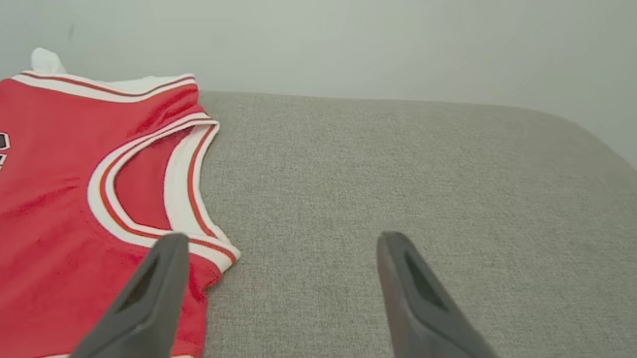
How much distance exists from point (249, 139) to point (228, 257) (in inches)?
5.42

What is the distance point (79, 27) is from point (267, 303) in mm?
491

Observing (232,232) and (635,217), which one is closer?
(232,232)

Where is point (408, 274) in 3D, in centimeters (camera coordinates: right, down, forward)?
(1.7, 1.8, 9.2)

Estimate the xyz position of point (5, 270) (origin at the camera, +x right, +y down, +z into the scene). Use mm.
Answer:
(-147, 43, 215)

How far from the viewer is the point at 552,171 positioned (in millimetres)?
373

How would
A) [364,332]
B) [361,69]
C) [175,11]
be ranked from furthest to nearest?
[361,69], [175,11], [364,332]

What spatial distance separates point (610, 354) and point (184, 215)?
22.4cm

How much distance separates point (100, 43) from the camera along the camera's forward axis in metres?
0.575

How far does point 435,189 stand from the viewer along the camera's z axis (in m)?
0.322

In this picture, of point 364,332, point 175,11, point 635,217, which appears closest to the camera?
point 364,332

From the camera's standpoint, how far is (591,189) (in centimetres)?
35.9

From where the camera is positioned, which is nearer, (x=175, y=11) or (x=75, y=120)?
(x=75, y=120)

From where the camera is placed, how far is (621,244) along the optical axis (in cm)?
30.4

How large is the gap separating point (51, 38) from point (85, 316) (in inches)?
19.16

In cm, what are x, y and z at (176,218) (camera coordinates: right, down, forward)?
(-7.8, 2.2, 26.0)

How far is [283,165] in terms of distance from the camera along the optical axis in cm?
32.3

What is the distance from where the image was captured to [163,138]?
1.084 feet

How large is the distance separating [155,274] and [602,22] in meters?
0.678

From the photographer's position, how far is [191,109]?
35.5cm

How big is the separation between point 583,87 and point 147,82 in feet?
1.844

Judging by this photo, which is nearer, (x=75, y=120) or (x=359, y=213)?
(x=359, y=213)

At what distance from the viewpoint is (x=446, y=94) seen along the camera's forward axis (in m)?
0.642
